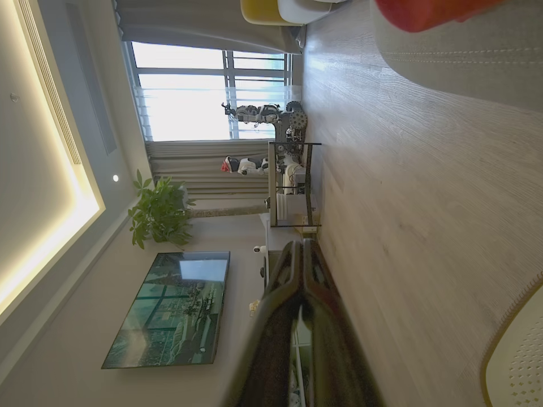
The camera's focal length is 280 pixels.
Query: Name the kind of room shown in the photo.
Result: a living room
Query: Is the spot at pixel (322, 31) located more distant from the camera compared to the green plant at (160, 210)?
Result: Nope
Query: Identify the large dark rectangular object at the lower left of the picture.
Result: a flat-screen TV
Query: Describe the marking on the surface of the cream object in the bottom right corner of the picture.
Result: small dots or holes
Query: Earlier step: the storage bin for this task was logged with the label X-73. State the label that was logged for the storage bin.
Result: X-73
